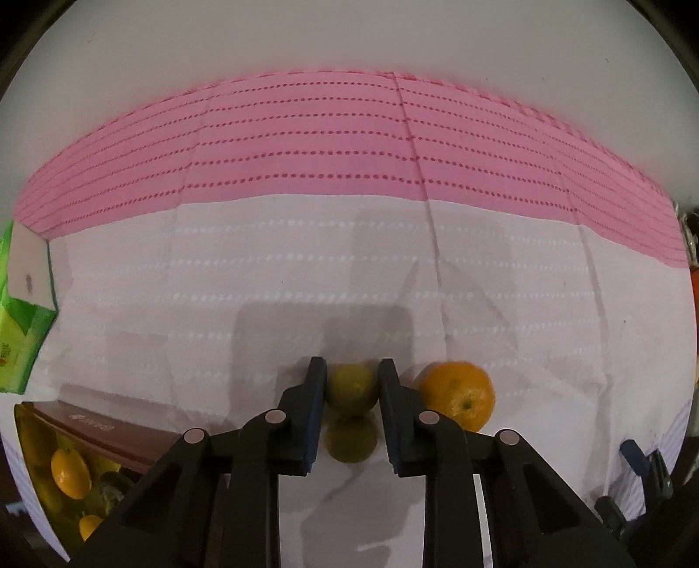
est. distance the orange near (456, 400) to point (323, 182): 15 cm.
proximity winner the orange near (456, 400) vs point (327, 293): The orange near (456, 400).
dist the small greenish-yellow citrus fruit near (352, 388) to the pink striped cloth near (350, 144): 16 cm.
